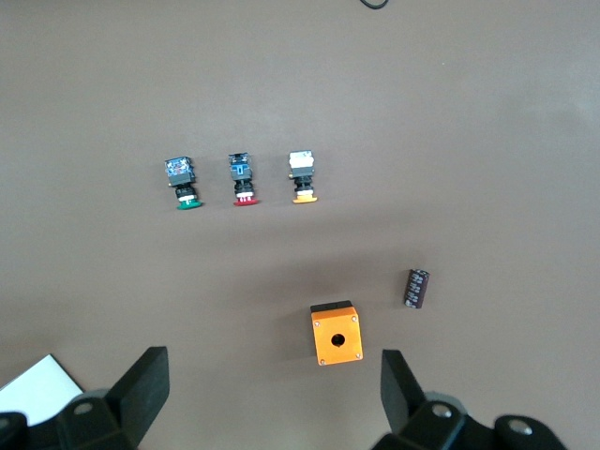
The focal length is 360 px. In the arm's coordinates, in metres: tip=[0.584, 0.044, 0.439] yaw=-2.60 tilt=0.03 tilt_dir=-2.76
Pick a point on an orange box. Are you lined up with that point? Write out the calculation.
Orange box: pixel (336, 323)
Where the gripper would land: (285, 230)
Offset right in the image ≈ 0.078 m
Offset up in the image ≈ -0.142 m
Image right, in the arm's axes = (cos(yaw), sin(yaw)) = (cos(-2.60), sin(-2.60)) = (-0.857, -0.516)
Image up, in the arm's axes = (-sin(yaw), cos(yaw)) = (0.516, -0.857)
Move = offset right · image right + offset up · image up = 0.078 · (-0.857, -0.516) + (-0.142) · (0.516, -0.857) = (-0.140, 0.081) m
Goal = tip + move = (0.584, 0.044) + (-0.140, 0.081) = (0.444, 0.125) m
Length of the move = √((-0.140)² + 0.081²) = 0.162 m
Lined up (within 0.02 m)? 0.162 ≥ 0.02, so no
